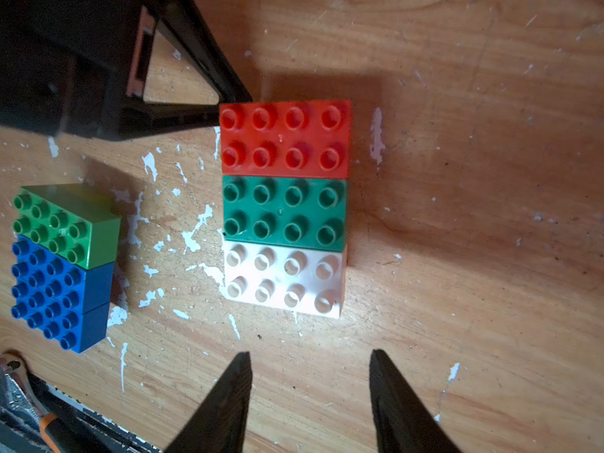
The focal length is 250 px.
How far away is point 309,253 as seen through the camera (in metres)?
0.124

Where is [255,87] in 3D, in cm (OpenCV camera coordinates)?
(-2.9, -8.0, 15.7)

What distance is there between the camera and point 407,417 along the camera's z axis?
0.068 metres

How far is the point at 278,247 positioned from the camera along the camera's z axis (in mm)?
127

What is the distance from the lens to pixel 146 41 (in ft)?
0.308

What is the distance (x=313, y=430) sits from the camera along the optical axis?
0.190 metres

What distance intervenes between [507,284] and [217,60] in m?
0.189

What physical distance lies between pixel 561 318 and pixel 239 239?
175 millimetres

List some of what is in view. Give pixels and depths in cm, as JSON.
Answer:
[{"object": "lime-and-blue block", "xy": [61, 267], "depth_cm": 17.6}]

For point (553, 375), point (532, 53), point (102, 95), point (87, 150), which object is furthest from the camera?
point (87, 150)

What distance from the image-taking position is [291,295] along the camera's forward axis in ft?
0.421

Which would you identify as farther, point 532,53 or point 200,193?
point 200,193

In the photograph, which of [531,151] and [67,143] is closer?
[531,151]

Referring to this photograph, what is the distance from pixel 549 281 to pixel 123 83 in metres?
0.211

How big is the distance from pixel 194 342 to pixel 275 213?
14.4cm

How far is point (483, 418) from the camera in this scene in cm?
15.2

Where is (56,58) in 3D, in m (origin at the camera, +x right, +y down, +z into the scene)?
(-0.072, -0.046, 0.077)

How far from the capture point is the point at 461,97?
0.414 ft
